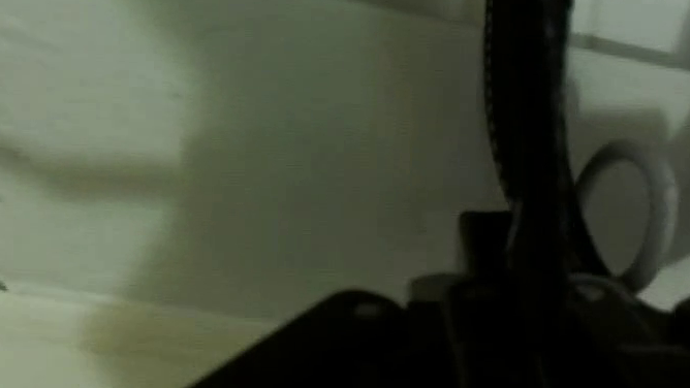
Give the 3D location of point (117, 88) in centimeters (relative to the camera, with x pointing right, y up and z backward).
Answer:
(-5.7, 2.6, -18.9)

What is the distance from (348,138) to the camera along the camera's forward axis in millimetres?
198

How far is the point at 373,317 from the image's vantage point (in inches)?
4.63

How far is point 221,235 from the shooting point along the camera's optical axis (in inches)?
7.41

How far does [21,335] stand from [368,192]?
0.093 meters

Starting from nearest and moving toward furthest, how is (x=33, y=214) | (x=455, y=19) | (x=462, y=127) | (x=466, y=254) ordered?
(x=466, y=254), (x=33, y=214), (x=462, y=127), (x=455, y=19)

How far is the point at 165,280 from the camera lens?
0.185 meters

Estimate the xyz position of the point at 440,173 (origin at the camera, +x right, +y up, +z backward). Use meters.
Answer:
(0.025, 0.005, -0.202)

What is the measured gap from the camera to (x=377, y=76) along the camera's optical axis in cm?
20.3

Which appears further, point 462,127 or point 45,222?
point 462,127

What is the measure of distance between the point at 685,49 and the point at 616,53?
0.99 inches

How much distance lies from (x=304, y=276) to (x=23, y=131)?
7.7 centimetres

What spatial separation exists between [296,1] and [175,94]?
41 millimetres

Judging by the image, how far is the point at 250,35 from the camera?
0.198 meters

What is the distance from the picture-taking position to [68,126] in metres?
0.185

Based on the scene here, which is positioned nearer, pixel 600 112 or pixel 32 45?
pixel 32 45

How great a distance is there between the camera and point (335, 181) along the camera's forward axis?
196 millimetres
